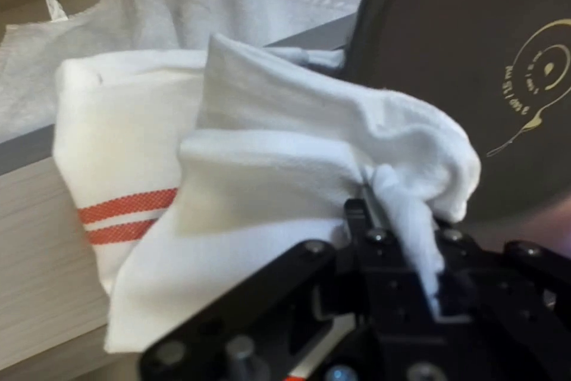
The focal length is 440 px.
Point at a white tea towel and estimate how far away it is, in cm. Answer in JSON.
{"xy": [238, 176], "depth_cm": 16.5}
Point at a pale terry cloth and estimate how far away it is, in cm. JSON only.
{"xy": [153, 15], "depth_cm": 36.7}
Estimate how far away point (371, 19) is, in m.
0.194
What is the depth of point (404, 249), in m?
0.125
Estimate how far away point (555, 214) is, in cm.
32.2
